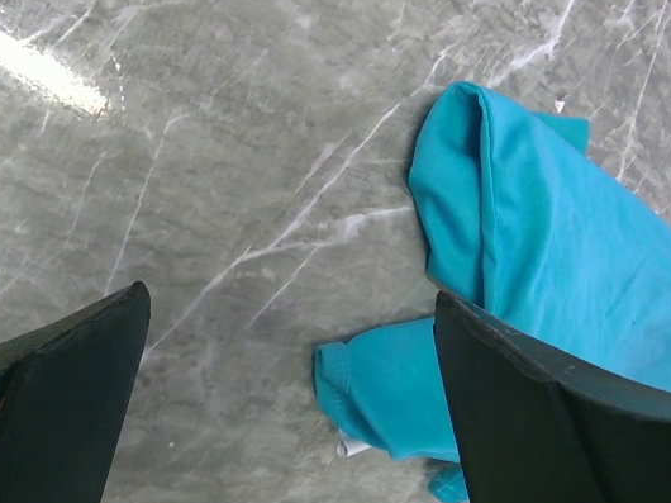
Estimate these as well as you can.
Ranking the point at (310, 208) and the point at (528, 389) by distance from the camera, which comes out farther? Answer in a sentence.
The point at (310, 208) is the farther one.

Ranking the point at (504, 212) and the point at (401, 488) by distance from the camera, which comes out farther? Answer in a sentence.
The point at (401, 488) is the farther one.

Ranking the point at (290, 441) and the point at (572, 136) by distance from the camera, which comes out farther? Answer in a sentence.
The point at (572, 136) is the farther one.

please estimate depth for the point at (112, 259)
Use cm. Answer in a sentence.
The depth is 21.9 centimeters.

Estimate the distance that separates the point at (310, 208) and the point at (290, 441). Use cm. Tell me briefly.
Looks like 13.3 centimeters.

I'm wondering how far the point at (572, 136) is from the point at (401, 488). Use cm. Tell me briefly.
Best guess: 26.1 centimeters.

